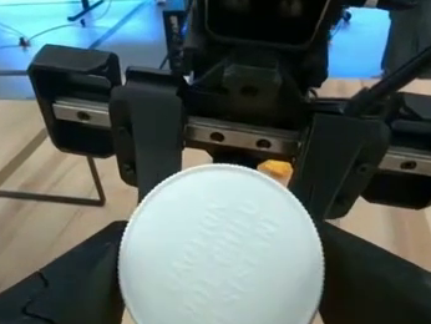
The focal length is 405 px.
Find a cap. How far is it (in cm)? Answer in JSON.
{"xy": [222, 267], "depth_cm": 8.5}
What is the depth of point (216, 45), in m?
0.165
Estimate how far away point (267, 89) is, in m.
0.163
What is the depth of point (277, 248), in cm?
8.6
